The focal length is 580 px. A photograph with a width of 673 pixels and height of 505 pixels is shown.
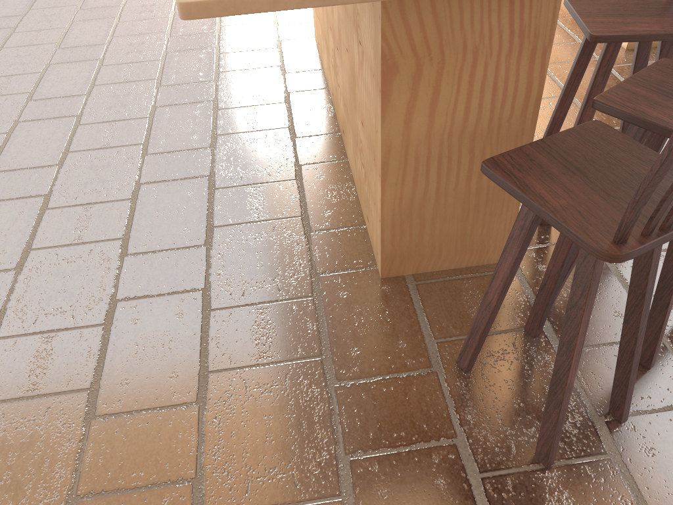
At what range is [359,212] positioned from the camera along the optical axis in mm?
2697

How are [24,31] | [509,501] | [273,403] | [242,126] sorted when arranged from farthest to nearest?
[24,31], [242,126], [273,403], [509,501]

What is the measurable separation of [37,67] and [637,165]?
4040 mm

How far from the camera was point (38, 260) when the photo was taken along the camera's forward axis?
2561 mm

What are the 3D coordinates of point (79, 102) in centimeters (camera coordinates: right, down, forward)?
(-161, -94, 366)

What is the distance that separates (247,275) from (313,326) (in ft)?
1.34

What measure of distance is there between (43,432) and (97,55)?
3.12 meters

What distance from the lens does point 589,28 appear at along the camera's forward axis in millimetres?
2016

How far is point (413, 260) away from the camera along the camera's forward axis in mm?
2332

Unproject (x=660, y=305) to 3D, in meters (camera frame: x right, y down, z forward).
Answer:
(1.03, 0.17, 1.85)

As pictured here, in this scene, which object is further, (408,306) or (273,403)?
(408,306)

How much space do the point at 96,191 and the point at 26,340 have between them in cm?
95

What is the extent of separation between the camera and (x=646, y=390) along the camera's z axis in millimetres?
1925

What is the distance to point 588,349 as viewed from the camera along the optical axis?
6.76 ft

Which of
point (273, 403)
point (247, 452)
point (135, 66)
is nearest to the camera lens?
point (247, 452)

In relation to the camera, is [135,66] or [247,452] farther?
[135,66]

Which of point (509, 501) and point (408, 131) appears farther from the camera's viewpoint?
point (408, 131)

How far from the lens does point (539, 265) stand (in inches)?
93.8

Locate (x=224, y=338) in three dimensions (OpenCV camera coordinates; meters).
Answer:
(-0.42, 0.32, 2.18)

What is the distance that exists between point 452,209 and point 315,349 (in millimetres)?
727

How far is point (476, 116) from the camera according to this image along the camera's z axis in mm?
1925

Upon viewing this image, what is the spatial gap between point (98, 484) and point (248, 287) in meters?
0.90

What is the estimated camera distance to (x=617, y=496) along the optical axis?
1.67m
